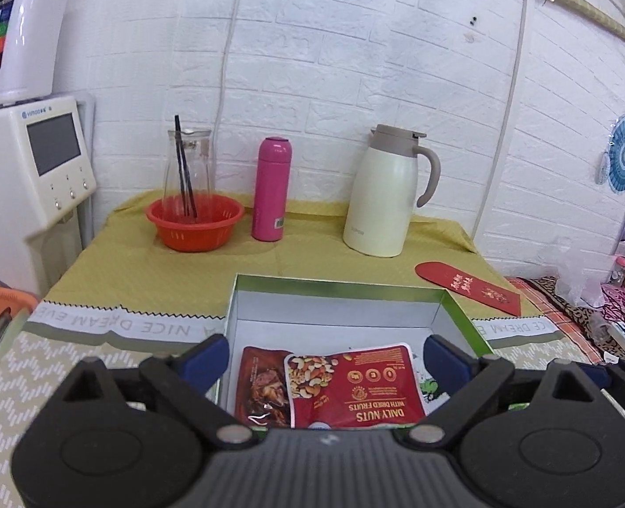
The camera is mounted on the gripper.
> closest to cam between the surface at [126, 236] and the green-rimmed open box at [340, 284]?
That's the green-rimmed open box at [340, 284].
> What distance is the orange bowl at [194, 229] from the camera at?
About 511 millimetres from the camera.
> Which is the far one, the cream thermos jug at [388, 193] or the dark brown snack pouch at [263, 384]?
Looks like the cream thermos jug.
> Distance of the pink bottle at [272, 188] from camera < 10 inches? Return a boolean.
False
